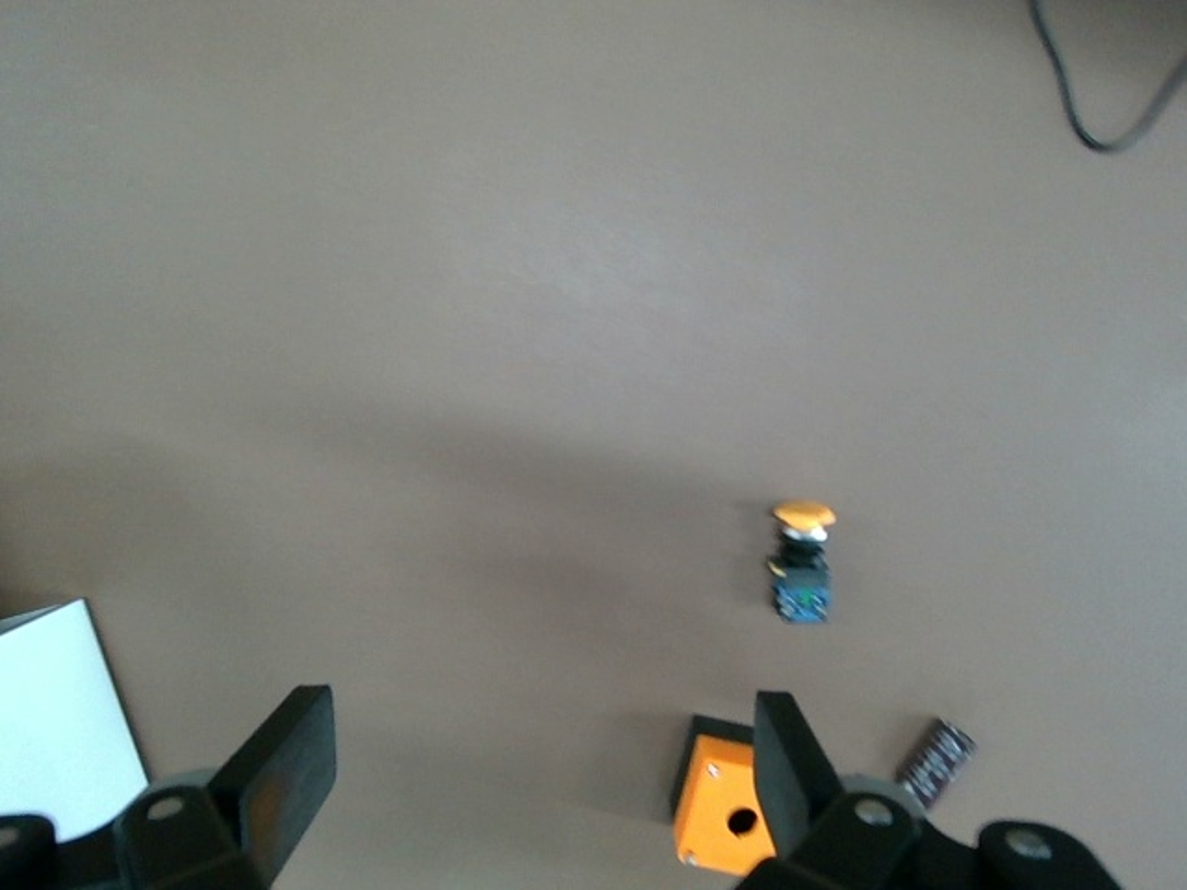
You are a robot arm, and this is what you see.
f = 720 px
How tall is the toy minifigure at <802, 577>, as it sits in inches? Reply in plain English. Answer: I'd say 1.2 inches.
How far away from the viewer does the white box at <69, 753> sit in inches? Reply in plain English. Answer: The white box at <69, 753> sits about 19.0 inches away.
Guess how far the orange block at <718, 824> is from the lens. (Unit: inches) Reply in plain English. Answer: 19.1 inches, roughly.
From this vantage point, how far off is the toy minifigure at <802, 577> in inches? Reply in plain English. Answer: That's 19.6 inches.
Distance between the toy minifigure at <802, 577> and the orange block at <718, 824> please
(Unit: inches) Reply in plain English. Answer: About 7.0 inches, straight-line.
